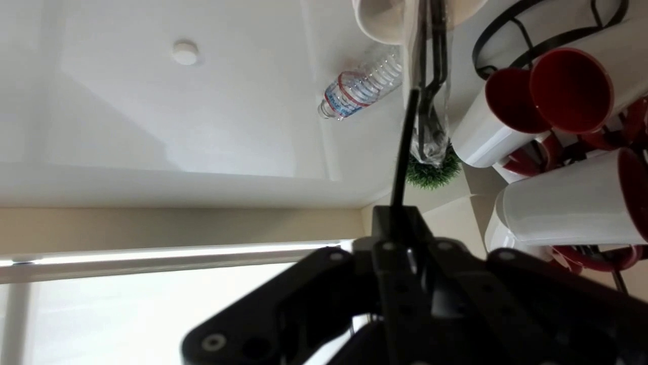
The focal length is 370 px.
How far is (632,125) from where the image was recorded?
0.366 metres

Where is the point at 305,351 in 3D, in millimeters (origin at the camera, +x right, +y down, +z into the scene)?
(-6, 48, 107)

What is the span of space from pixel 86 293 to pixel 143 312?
13.0 cm

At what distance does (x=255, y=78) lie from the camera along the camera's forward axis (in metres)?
0.510

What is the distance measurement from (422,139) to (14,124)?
566mm

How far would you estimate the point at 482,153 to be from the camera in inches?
18.33

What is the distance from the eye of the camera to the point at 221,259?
0.986 meters

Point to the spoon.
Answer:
[423, 121]

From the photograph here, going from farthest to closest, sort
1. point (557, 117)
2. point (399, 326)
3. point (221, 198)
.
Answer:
point (221, 198) → point (557, 117) → point (399, 326)

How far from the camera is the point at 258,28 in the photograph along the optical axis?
1.414 ft

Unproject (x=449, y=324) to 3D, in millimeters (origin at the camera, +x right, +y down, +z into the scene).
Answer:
(30, 34, 90)

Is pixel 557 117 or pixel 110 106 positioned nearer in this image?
pixel 557 117

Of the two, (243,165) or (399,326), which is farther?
(243,165)

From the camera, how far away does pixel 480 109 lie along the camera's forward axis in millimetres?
440

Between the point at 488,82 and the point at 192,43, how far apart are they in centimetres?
34.7

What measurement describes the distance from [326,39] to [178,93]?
217 millimetres

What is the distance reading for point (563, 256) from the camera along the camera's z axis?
422mm

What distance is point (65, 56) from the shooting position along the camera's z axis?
1.419 ft
